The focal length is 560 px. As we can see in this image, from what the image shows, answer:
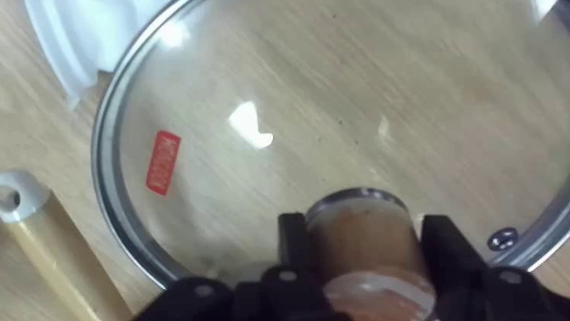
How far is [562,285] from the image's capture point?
0.356 m

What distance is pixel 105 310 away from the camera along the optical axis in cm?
27.6

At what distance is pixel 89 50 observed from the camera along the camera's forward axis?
24.5cm

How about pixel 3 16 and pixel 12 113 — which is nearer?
pixel 3 16

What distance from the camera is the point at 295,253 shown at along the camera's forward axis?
0.140 meters

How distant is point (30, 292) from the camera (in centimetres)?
37.2

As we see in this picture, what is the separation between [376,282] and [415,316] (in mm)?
18

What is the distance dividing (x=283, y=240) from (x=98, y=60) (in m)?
0.146

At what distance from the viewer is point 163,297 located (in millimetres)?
115

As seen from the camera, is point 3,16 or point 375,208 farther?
point 3,16

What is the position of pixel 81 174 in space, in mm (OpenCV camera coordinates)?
(-121, 8, 332)

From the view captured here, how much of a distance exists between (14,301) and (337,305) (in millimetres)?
302

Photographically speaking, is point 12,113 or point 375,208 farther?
point 12,113

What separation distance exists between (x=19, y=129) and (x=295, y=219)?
22.4 cm

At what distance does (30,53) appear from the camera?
0.300m

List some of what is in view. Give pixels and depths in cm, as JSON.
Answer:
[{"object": "brown knob", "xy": [367, 250], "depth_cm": 15.4}]

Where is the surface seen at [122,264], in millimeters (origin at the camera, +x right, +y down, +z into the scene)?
(-106, 68, 361)

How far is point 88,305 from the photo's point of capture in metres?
0.272
